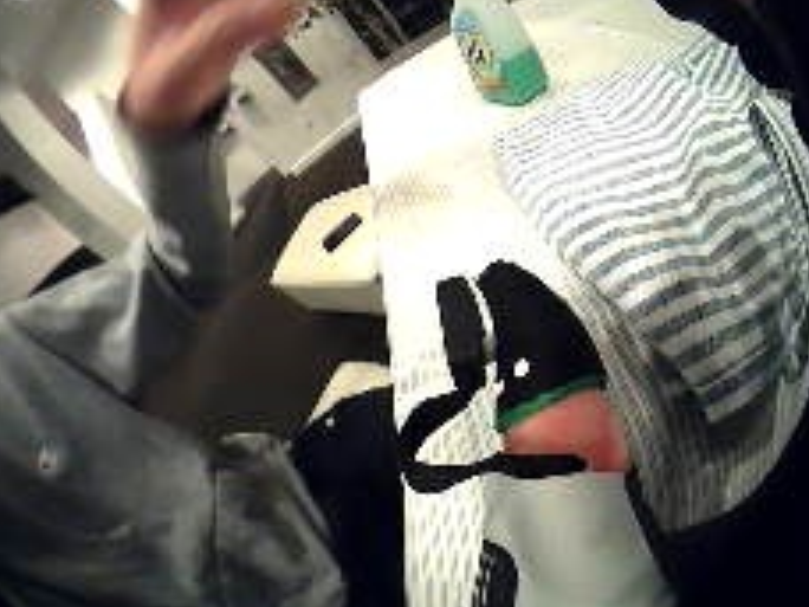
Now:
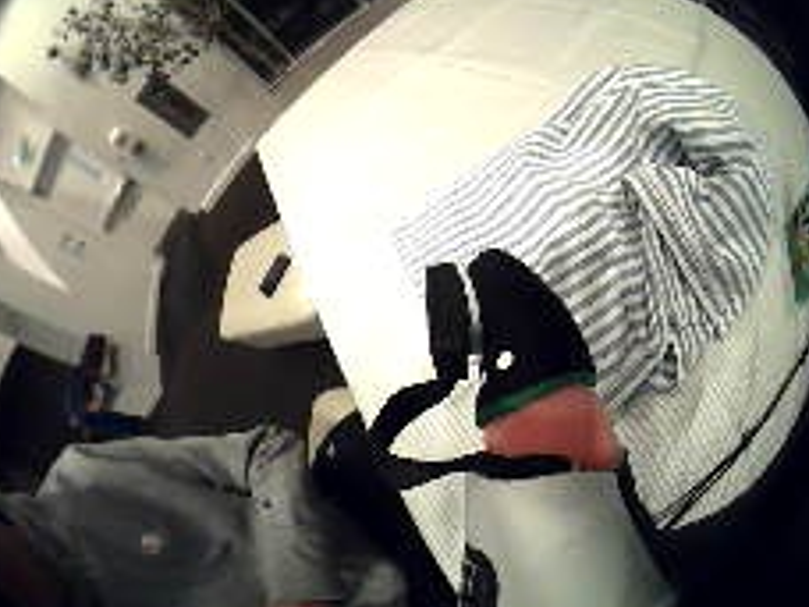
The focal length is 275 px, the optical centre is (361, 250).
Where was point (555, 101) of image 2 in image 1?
[683, 56]
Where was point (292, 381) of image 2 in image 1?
[328, 344]
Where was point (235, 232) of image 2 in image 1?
[315, 195]
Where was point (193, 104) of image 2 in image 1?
[305, 69]
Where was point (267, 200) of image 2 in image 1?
[356, 174]
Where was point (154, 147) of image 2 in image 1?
[259, 102]
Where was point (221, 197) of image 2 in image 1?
[312, 165]
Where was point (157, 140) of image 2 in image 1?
[264, 96]
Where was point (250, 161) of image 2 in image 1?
[346, 138]
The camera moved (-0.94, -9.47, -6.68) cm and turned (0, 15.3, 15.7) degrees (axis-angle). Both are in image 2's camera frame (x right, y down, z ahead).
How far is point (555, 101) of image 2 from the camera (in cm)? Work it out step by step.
In image 1: (683, 56)
Lens distortion: too large to triangulate
Depth by eye ≈ 25.5 cm
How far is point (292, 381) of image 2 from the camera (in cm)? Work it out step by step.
In image 1: (328, 344)
Lens distortion: too large to triangulate
Depth by eye ≈ 106.2 cm
